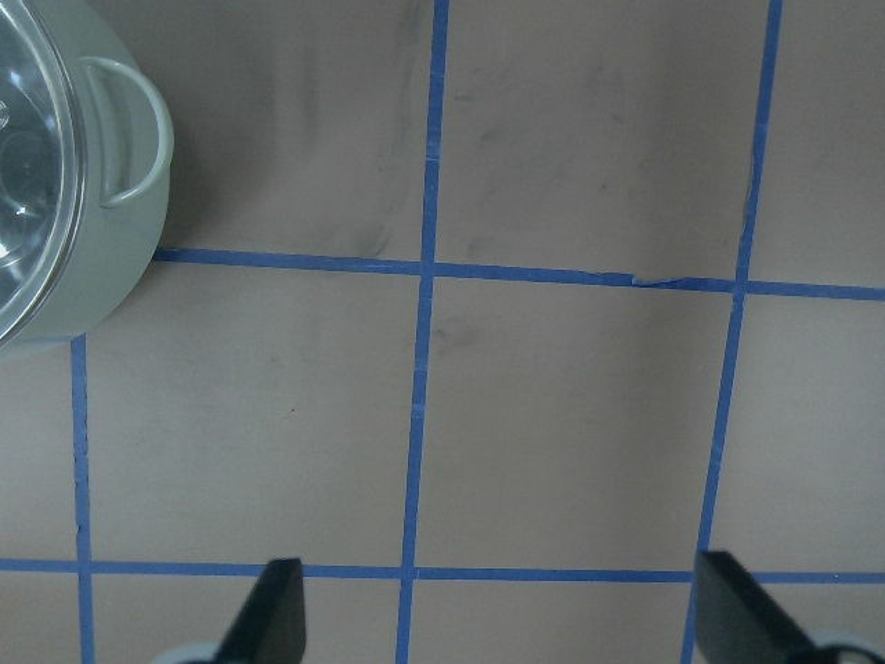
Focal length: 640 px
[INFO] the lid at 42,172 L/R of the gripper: Left
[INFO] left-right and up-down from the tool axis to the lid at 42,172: 0.261 m left / 0.135 m up
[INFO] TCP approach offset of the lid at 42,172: 0.245 m
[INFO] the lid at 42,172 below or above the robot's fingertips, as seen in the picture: Above
